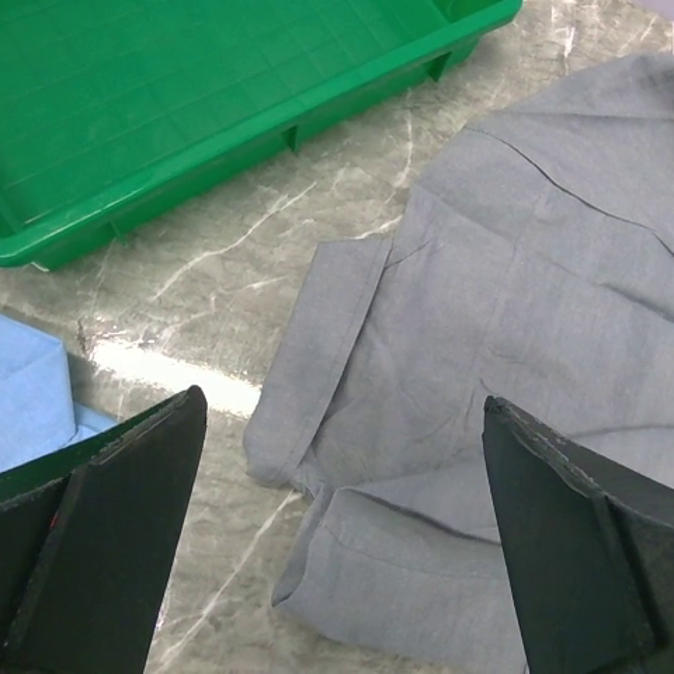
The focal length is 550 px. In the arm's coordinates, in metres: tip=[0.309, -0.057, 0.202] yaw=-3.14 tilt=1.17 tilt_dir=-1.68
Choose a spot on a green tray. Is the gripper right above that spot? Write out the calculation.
Green tray: at (75, 118)
Spot straight below the gripper: (282, 449)
Gap right in the picture ≈ -0.139 m
Gap up in the picture ≈ 0.202 m
Picture right, in the arm's axes = (cos(yaw), sin(yaw)) = (cos(-3.14), sin(-3.14)) = (-1.000, -0.002)
Picture up, in the arm's axes = (-sin(yaw), cos(yaw)) = (0.002, -1.000)
Move = gap right × picture right + gap up × picture up = -0.139 × (-1.000, -0.002) + 0.202 × (0.002, -1.000) = (0.139, -0.202) m
Target = tip + move = (0.309, -0.057) + (0.139, -0.202) = (0.448, -0.259) m
Length of the move = √(0.139² + (-0.202)²) = 0.245 m
Lined up (within 0.02 m)? 0.245 ≥ 0.02, so no
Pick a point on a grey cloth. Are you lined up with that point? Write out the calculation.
Grey cloth: at (552, 280)
Spot straight below the gripper: (282, 449)
Gap right in the picture ≈ 0.185 m
Gap up in the picture ≈ 0.125 m
Picture right, in the arm's axes = (cos(yaw), sin(yaw)) = (cos(-3.14), sin(-3.14)) = (-1.000, -0.002)
Picture up, in the arm's axes = (-sin(yaw), cos(yaw)) = (0.002, -1.000)
Move = gap right × picture right + gap up × picture up = 0.185 × (-1.000, -0.002) + 0.125 × (0.002, -1.000) = (-0.185, -0.125) m
Target = tip + move = (0.309, -0.057) + (-0.185, -0.125) = (0.124, -0.182) m
Length of the move = √((-0.185)² + (-0.125)²) = 0.223 m
Lined up (within 0.02 m)? 0.223 ≥ 0.02, so no
